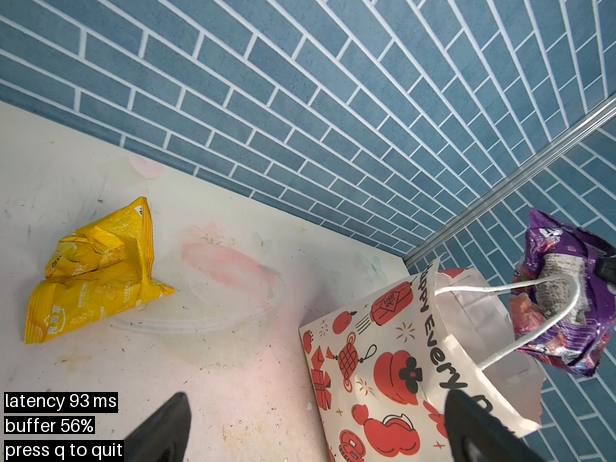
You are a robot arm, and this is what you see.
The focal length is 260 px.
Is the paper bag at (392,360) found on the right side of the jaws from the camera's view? yes
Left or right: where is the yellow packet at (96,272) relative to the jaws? left
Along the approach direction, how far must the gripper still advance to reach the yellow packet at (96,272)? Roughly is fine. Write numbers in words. eighteen centimetres
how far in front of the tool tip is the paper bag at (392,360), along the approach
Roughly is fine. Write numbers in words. thirteen centimetres
